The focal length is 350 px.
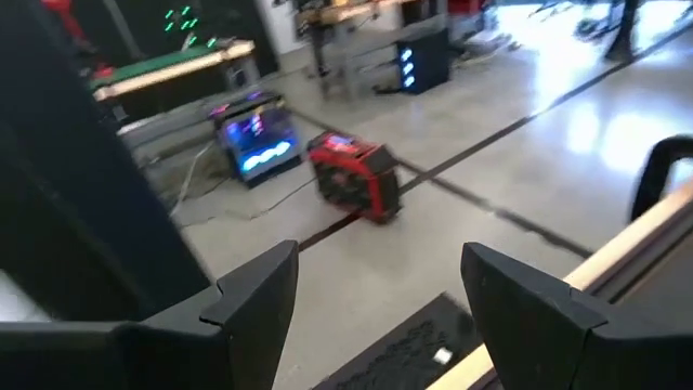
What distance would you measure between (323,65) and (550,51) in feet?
7.585

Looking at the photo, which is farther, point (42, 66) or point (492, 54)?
point (492, 54)

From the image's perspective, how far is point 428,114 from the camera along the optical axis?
9.393ft

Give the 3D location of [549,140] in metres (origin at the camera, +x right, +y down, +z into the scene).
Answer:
(1.243, -0.361, 2.169)

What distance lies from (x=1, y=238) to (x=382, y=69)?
10.542ft

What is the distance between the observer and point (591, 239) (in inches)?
56.94

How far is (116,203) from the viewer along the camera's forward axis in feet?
3.212

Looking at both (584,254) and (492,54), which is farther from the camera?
(492,54)

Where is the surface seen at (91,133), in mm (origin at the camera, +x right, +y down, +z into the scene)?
(-734, -183, 986)

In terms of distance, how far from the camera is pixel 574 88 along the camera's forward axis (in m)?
2.721

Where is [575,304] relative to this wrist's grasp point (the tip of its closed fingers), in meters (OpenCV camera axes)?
(0.033, 0.001, -0.043)

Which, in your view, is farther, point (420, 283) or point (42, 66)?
point (420, 283)

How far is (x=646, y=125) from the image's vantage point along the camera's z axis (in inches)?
82.16

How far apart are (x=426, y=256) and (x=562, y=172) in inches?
37.06

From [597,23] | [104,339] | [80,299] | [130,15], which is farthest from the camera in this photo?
[597,23]

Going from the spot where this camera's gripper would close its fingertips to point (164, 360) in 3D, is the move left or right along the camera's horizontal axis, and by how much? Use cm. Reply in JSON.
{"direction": "left", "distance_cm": 3.2}

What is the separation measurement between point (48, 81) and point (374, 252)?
129.3 cm

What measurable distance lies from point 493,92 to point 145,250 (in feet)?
9.382

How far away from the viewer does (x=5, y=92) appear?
0.740 m

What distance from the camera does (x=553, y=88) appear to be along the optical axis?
279.7 centimetres

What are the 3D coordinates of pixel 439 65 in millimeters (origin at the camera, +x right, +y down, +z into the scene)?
(832, -1240, 3264)

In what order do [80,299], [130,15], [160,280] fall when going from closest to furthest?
[160,280] < [80,299] < [130,15]

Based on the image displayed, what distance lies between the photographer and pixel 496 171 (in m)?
2.004

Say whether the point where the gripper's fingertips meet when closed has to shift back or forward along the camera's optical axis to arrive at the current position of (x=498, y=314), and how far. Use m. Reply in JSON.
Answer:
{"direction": "back", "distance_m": 0.024}

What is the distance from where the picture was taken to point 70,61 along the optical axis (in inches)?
37.56

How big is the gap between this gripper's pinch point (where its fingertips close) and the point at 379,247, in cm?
159.1

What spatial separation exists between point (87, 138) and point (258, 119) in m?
1.440
